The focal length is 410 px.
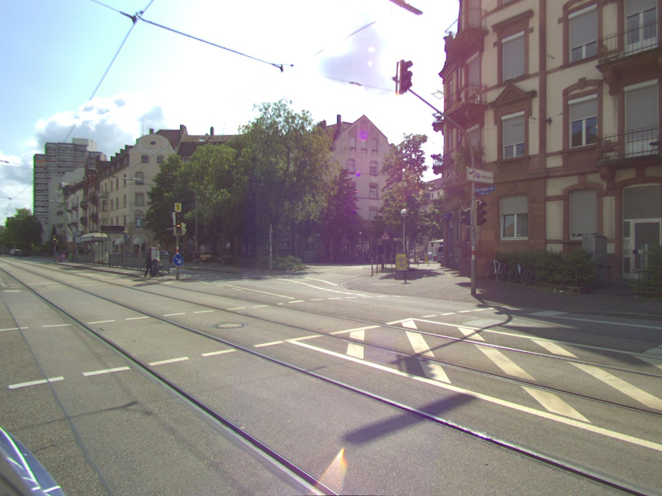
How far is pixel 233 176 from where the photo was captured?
3455cm

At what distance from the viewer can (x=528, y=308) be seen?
10680mm

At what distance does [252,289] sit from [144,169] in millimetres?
62391

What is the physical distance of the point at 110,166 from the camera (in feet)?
264

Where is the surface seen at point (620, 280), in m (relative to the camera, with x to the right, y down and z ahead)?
(11.21, 1.24, 15.57)

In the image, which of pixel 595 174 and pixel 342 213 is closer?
pixel 595 174

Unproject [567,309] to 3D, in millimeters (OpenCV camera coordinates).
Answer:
(6083, 1544, 10392)

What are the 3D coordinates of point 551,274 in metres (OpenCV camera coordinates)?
(7.89, 0.91, 14.46)

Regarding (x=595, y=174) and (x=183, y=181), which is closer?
(x=595, y=174)

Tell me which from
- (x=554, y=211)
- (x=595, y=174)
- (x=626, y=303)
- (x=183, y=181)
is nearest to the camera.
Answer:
(x=626, y=303)

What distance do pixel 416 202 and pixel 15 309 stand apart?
21.8 metres

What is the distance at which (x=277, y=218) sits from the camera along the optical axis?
1309 inches

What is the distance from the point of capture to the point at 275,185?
30.7 meters

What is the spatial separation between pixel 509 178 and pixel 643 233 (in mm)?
5722

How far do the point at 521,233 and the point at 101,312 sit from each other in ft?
56.3

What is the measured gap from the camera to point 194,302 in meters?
12.1

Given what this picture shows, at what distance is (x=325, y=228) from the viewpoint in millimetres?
50353

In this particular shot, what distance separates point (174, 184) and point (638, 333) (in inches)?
2059

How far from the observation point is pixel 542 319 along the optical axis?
8570 millimetres

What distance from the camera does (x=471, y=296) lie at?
13.4 meters

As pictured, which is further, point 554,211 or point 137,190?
point 137,190

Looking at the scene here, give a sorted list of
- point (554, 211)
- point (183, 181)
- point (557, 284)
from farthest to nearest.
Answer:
1. point (183, 181)
2. point (554, 211)
3. point (557, 284)

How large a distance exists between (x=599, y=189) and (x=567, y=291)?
5.65 metres
